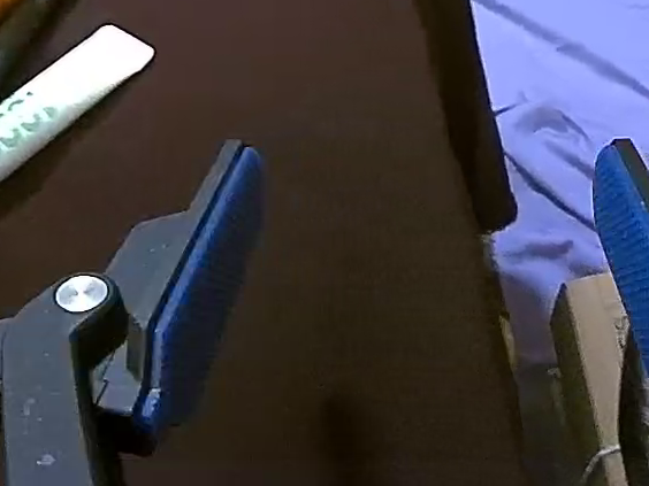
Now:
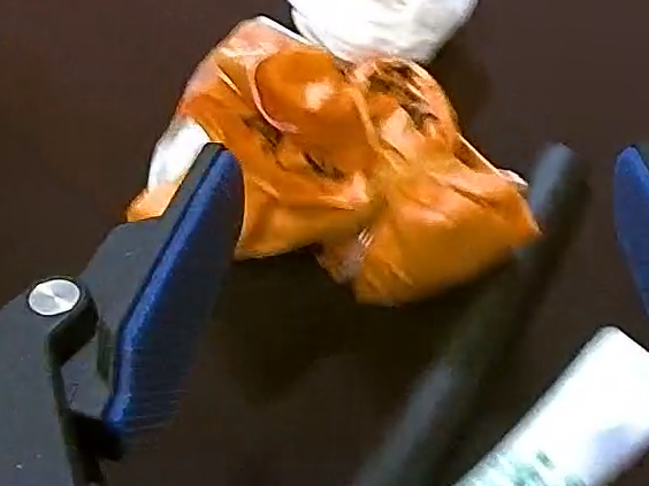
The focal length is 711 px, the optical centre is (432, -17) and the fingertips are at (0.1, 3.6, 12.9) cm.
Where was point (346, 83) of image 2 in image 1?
out of view
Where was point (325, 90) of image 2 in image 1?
out of view
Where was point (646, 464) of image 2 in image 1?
[114, 96]
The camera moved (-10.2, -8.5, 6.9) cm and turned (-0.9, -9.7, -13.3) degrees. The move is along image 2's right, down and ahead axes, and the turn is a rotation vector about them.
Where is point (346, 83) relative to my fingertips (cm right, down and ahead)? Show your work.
In image 1: out of view, so can't triangulate
Depth by eye ~ 14.3 cm
Right of the camera = (x - centre x) * depth / focal length = (346 - 432) * 14.3 / 711 = -1.7 cm
Down from the camera = (y - centre y) * depth / focal length = (83 - (-17)) * 14.3 / 711 = 2.0 cm
From the fingertips = (right, down, depth) - fingertips = (-1.7, 2.0, 14.3) - (0.1, 3.6, 12.9) = (-1.8, -1.6, 1.4) cm
Between the fingers? no
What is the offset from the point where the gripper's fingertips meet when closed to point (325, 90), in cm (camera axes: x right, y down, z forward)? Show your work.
In image 1: out of view, so can't triangulate
Depth by eye ~ 13.9 cm
Right of the camera = (x - centre x) * depth / focal length = (325 - 432) * 13.9 / 711 = -2.1 cm
Down from the camera = (y - centre y) * depth / focal length = (90 - (-17)) * 13.9 / 711 = 2.1 cm
From the fingertips = (right, down, depth) - fingertips = (-2.1, 2.1, 13.9) - (0.1, 3.6, 12.9) = (-2.2, -1.5, 1.0) cm
Between the fingers? maybe
